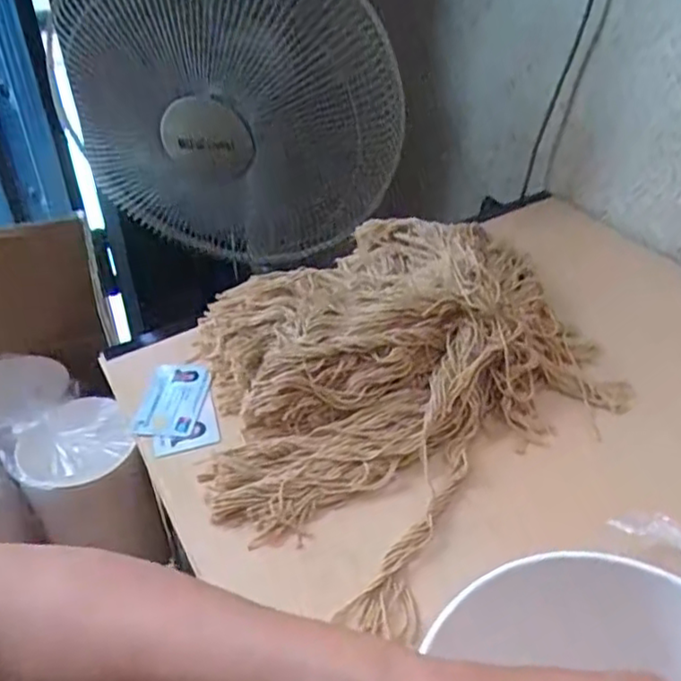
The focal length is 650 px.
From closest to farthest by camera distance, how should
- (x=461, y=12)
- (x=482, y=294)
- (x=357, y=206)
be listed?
(x=482, y=294), (x=461, y=12), (x=357, y=206)

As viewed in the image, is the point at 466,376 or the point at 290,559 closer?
the point at 290,559

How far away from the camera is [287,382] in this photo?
0.544 metres

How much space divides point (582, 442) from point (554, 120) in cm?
47.7

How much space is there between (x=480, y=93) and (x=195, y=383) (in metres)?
0.609

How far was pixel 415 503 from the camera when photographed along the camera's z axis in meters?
0.489

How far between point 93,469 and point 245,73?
562mm

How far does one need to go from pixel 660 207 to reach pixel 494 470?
0.427 meters

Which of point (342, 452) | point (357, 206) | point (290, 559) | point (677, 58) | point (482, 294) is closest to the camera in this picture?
point (290, 559)

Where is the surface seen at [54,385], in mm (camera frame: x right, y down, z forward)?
(-456, 72, 1042)

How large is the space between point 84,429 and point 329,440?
56.5 cm

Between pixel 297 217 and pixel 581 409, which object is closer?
pixel 581 409

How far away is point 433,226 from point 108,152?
63.0cm

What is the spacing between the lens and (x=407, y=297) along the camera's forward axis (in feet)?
1.885

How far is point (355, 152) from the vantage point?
2.902 feet

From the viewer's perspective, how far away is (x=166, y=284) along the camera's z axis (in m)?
1.161

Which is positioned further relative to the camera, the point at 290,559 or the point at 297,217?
the point at 297,217

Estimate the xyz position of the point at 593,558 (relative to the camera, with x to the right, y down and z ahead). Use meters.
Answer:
(0.117, 0.101, 0.301)

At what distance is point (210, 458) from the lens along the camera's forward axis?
1.729 ft

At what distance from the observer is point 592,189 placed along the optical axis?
2.692 feet

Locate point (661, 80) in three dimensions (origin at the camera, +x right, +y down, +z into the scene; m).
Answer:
(0.343, -0.278, 0.698)

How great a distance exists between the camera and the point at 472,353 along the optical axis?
560mm

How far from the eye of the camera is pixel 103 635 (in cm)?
26.2
